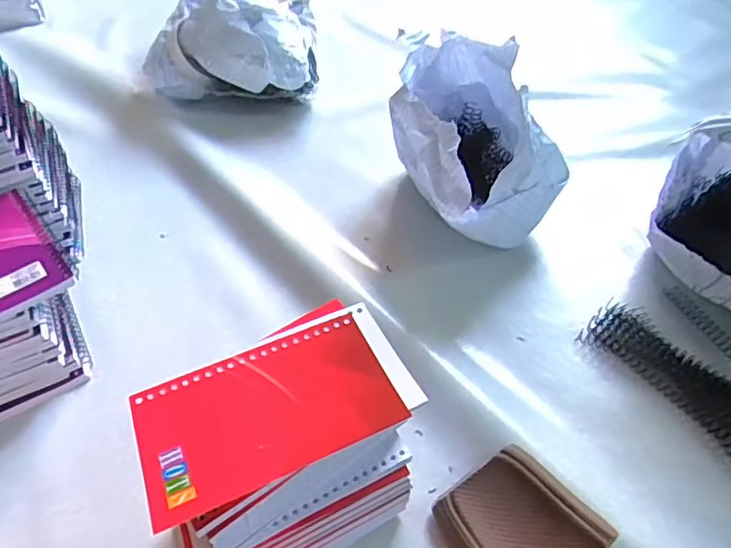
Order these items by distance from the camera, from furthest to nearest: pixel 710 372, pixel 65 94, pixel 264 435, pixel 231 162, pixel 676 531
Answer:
1. pixel 65 94
2. pixel 231 162
3. pixel 710 372
4. pixel 676 531
5. pixel 264 435

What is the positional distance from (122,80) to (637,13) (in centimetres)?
87.8

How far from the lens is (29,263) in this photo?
426 mm

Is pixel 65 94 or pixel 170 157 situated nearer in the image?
pixel 170 157

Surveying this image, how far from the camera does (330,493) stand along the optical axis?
12.86 inches

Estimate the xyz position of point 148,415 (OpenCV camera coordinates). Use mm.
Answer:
(-112, 73, 295)

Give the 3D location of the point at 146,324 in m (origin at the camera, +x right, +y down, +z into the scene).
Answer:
(-0.200, 0.046, 0.521)

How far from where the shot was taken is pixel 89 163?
67.7cm

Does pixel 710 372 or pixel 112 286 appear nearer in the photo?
pixel 710 372

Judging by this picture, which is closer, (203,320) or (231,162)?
(203,320)

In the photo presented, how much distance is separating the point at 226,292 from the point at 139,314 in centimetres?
8.1

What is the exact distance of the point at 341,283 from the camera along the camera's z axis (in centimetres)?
53.2

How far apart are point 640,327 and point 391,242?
0.240 metres

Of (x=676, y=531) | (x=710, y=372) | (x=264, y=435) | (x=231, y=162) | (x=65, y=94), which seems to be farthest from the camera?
(x=65, y=94)

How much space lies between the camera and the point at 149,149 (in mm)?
692

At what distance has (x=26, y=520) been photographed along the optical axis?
405 mm

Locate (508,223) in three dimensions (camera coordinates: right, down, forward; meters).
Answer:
(0.131, -0.046, 0.525)

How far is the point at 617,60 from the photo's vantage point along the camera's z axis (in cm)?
98.6

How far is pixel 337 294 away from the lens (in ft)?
1.727

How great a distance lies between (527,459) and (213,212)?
0.400 metres

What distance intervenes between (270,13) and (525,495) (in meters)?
0.610

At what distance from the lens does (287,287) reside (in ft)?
1.760

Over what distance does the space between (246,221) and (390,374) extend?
34.0cm
